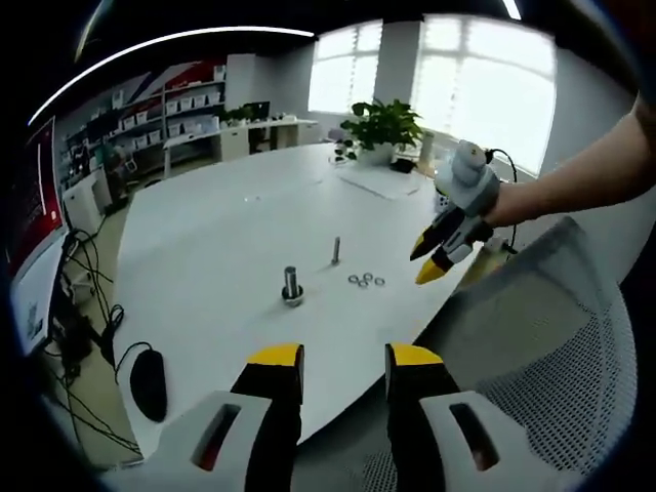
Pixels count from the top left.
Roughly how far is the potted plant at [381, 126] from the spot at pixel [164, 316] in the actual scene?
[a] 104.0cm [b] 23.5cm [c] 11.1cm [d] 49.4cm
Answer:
a
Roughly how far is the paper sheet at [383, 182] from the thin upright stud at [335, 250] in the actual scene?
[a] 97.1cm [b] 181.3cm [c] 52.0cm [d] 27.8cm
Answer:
c
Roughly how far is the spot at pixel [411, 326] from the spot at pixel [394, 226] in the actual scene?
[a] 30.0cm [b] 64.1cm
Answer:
a
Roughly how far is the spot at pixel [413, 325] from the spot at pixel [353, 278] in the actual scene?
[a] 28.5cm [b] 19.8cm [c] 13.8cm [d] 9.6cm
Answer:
c
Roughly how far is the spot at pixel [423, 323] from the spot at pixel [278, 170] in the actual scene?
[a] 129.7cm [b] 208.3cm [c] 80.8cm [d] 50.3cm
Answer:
c
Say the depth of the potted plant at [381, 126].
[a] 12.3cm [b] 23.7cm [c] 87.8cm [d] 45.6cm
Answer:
c
